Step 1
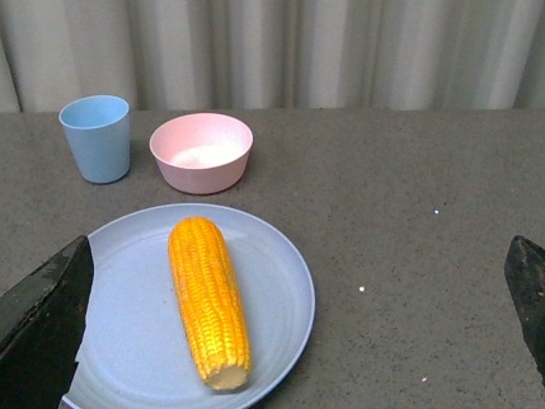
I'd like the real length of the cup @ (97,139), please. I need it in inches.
around 4.2 inches

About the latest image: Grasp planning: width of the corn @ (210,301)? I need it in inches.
around 1.9 inches

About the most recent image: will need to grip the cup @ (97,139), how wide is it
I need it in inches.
around 2.6 inches

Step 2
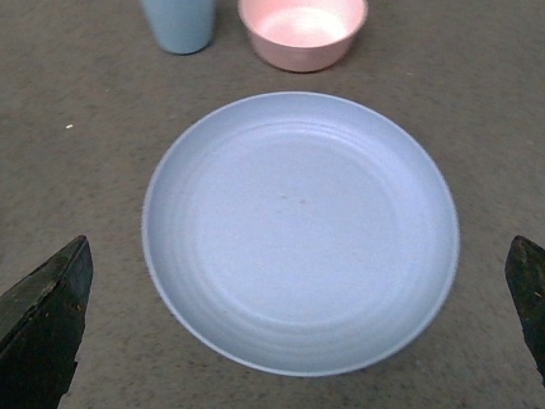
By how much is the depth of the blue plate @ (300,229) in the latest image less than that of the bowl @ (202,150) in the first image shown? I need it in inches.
10.2 inches

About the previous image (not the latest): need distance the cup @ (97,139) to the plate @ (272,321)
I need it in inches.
around 10.8 inches

